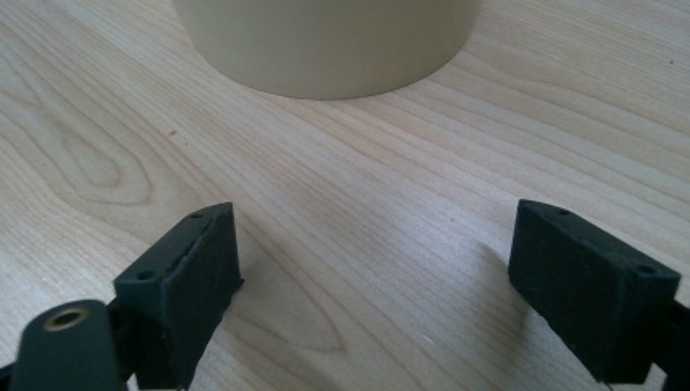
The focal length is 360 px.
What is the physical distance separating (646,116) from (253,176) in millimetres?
146

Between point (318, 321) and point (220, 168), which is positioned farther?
point (220, 168)

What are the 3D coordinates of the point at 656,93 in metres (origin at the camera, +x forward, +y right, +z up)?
(0.137, 0.122, 0.040)

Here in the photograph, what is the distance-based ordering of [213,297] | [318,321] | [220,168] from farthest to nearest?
1. [220,168]
2. [318,321]
3. [213,297]

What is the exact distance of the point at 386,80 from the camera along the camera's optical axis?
0.13m

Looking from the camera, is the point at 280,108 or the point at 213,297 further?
the point at 280,108

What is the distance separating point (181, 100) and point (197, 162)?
3.1cm

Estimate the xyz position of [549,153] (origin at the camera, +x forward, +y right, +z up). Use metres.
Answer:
(0.123, 0.072, 0.014)

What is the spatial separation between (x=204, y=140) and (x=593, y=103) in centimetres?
14.7

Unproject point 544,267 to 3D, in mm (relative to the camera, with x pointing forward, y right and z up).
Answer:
(76, 43, -16)

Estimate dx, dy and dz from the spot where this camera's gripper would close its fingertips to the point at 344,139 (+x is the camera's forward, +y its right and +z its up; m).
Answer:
(0.014, -0.009, 0.026)

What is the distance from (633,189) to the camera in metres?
0.12

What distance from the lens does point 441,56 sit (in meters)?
0.14

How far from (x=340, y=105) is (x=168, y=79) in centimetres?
7.0

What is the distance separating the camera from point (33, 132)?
12.7cm

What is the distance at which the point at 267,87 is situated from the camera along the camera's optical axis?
0.13 metres

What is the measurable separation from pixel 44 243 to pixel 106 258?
0.068 feet

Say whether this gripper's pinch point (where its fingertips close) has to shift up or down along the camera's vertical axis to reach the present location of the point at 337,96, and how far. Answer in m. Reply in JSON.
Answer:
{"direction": "up", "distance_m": 0.044}

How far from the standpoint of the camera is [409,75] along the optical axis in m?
0.13

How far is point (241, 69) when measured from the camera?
0.13m

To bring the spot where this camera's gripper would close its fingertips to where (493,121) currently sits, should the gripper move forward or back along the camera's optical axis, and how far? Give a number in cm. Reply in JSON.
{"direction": "forward", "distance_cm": 1.8}

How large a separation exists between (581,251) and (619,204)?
0.217 ft

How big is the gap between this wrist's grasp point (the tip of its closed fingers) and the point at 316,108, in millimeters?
48

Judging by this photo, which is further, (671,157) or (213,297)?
(671,157)

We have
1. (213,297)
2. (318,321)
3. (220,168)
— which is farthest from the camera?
(220,168)

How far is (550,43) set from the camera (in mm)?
152

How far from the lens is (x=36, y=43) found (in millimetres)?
151
